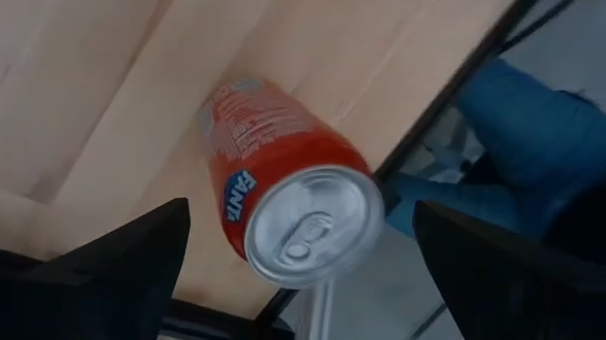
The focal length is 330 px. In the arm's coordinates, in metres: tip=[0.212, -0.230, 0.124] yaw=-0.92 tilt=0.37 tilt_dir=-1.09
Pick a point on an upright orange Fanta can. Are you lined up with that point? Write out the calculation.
Upright orange Fanta can: pixel (287, 201)
Spot straight below the gripper: (294, 197)
Offset right in the image ≈ -0.003 m
Offset up in the image ≈ 0.000 m
Image right, in the arm's axes = (cos(yaw), sin(yaw)) = (cos(-0.92), sin(-0.92)) = (0.606, -0.796)
Image up, in the arm's axes = (-sin(yaw), cos(yaw)) = (0.796, 0.606)
Move = offset right × image right + offset up × image up = -0.003 × (0.606, -0.796) + 0.000 × (0.796, 0.606) = (-0.002, 0.002) m
Goal = tip + move = (0.212, -0.230) + (-0.002, 0.002) = (0.210, -0.228) m
Distance to move = √((-0.002)² + 0.002²) = 0.003 m
Lined up (within 0.02 m)? 0.003 < 0.02, so yes
